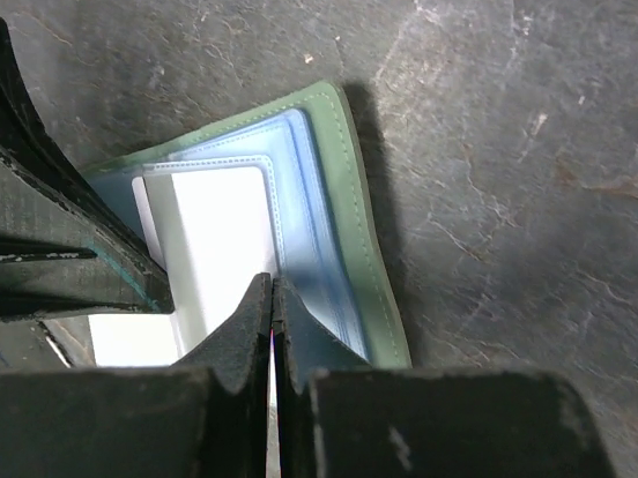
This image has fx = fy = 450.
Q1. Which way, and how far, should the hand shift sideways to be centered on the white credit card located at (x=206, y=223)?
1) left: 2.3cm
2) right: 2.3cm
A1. 1

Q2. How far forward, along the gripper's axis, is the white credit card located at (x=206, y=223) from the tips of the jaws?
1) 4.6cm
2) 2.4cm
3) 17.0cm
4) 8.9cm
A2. 2

